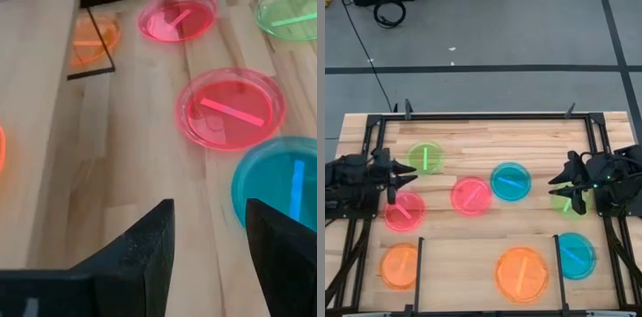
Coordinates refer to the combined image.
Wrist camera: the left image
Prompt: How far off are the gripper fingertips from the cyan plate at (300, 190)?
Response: It's 27.3 cm.

